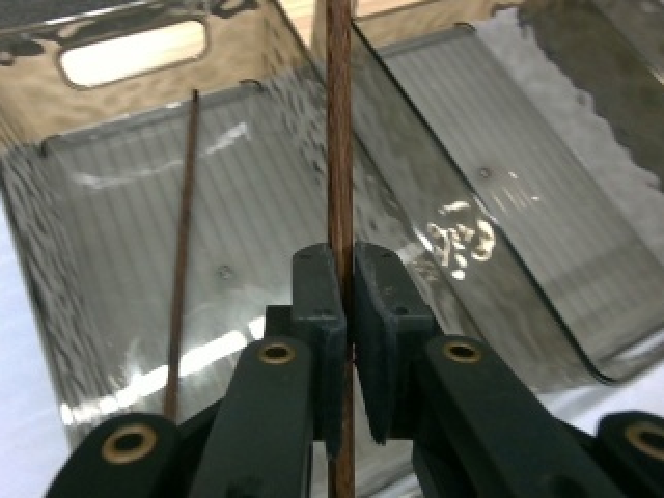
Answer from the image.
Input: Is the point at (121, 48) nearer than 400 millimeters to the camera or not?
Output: Yes
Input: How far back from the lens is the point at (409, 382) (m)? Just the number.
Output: 0.077
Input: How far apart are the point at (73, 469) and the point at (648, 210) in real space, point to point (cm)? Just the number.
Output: 34.2
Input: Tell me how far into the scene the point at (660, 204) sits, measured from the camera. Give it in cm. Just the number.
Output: 28.9
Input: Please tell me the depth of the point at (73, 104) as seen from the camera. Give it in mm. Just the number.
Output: 261
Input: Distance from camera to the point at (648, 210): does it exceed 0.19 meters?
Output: Yes
